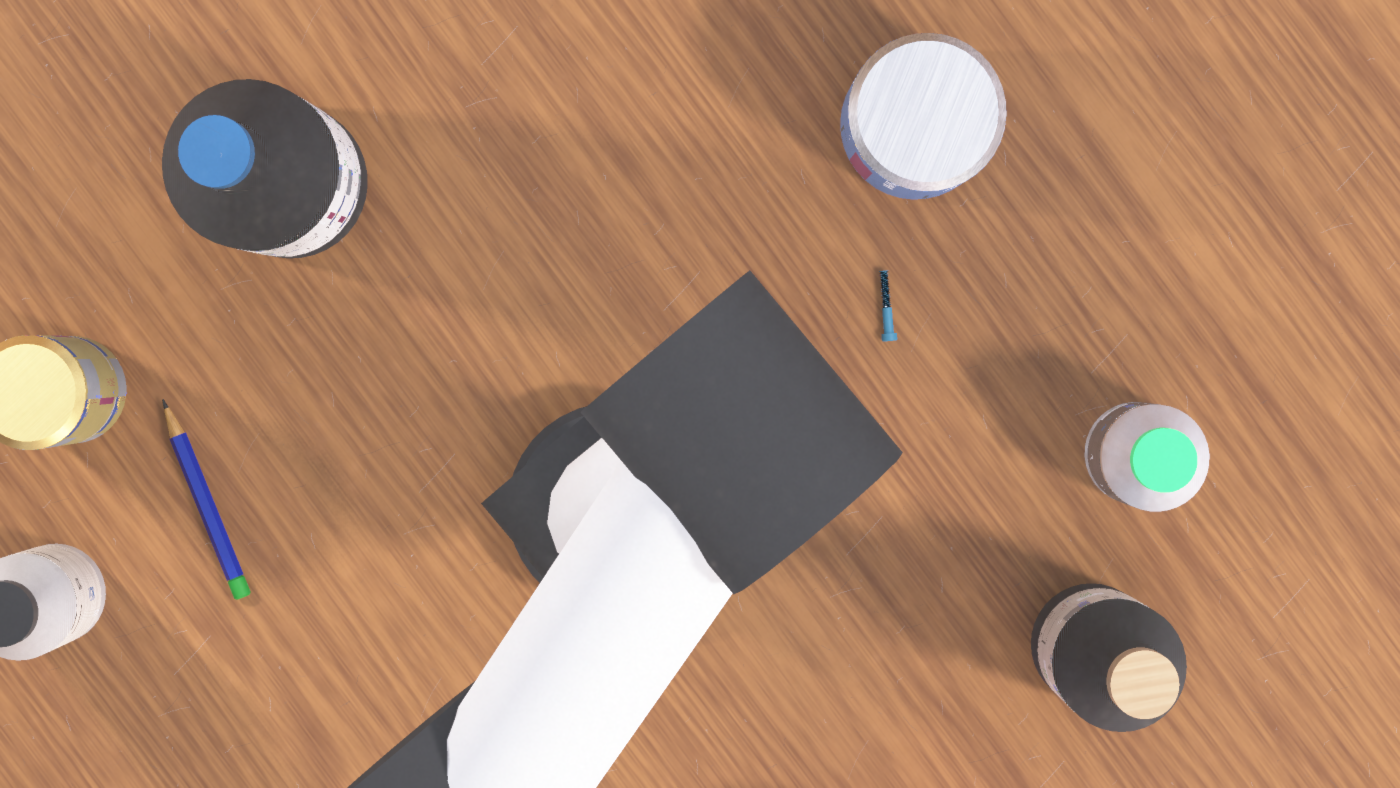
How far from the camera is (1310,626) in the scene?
1909mm

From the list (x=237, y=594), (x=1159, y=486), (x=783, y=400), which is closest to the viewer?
(x=783, y=400)

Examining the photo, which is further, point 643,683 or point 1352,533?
point 1352,533

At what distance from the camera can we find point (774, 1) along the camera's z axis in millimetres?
1905

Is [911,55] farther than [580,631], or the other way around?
[911,55]

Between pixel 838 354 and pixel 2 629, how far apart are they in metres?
0.43

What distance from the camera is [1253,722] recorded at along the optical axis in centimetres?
190.9

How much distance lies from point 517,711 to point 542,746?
16 mm

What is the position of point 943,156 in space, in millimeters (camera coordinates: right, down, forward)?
(114, -111, 1796)

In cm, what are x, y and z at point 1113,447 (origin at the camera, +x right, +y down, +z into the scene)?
(19.5, 2.5, 181.6)

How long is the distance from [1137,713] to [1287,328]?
0.995 feet

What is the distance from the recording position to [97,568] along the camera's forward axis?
1905mm

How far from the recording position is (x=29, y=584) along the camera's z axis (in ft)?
5.84

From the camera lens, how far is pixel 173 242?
190.7cm

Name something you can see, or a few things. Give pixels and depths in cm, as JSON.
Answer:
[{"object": "bolt", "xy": [887, 310], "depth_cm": 190.1}]

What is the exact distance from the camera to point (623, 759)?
191.0cm

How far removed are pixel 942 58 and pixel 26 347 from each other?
0.45 metres

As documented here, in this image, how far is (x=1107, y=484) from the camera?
1.83m
